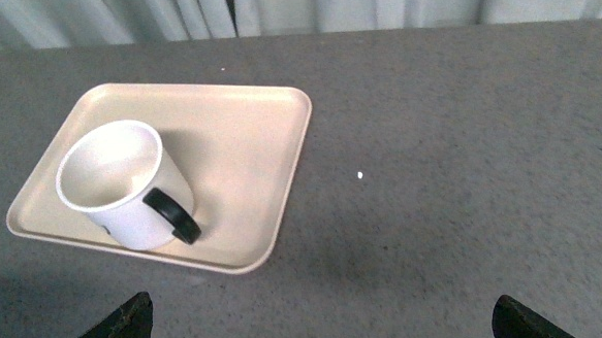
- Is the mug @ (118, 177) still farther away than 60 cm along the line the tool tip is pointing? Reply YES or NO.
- NO
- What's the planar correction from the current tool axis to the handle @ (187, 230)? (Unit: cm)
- left: 9.4 cm and down: 11.4 cm
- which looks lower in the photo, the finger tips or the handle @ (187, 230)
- the finger tips
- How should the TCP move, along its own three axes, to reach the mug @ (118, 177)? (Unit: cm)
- left: 17.2 cm, down: 9.5 cm and forward: 27.8 cm
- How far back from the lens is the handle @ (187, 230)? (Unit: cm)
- 34.3 cm
